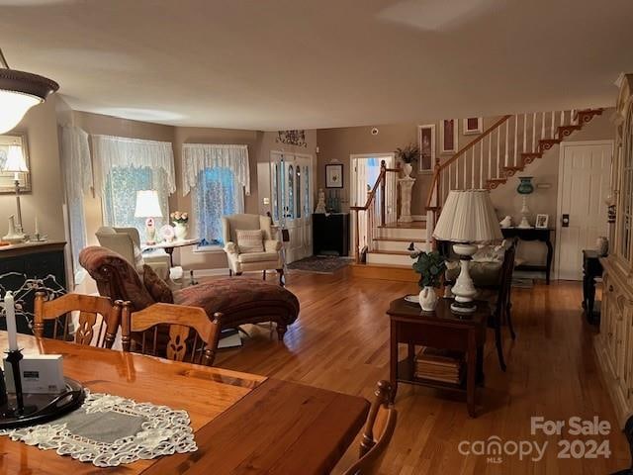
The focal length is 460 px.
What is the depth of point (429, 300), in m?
2.990
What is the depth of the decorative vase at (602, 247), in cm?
462.5
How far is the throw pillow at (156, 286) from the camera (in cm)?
363.3
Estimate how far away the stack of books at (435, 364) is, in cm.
301.6
